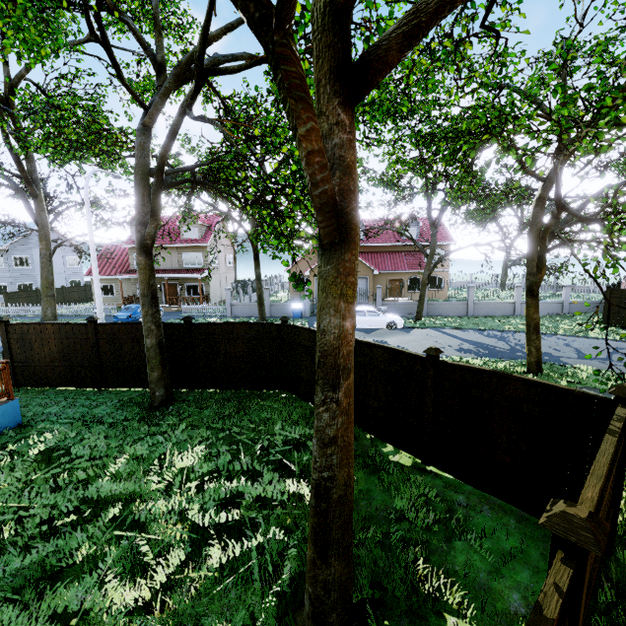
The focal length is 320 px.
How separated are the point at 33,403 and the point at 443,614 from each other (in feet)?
40.2

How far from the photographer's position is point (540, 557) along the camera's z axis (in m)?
4.60

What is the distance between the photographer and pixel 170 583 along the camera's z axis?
418 centimetres

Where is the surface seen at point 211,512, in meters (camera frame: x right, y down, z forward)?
(-1.76, 3.46, 5.47)

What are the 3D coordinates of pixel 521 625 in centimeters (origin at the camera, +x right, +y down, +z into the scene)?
(251, 377, 380)

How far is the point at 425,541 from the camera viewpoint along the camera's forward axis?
5092mm

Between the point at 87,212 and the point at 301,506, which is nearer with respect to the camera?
the point at 301,506

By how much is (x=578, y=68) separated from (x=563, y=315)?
24.8 m

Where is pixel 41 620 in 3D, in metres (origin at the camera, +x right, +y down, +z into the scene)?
(-3.22, 3.65, 3.74)

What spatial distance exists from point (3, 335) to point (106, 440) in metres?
7.10

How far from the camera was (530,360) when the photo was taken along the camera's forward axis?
39.9ft

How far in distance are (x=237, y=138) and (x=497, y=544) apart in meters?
8.51

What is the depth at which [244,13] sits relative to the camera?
2.46m

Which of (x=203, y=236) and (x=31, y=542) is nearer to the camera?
(x=31, y=542)

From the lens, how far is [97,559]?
484 cm

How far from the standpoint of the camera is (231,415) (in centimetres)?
913

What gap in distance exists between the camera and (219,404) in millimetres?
9687

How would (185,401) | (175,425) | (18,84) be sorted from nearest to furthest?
(175,425), (185,401), (18,84)

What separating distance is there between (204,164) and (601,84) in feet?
30.7

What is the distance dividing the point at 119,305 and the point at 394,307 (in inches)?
1103

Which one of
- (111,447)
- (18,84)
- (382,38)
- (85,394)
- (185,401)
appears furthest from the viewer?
(18,84)

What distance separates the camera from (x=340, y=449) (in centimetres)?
334

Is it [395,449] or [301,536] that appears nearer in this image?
[301,536]
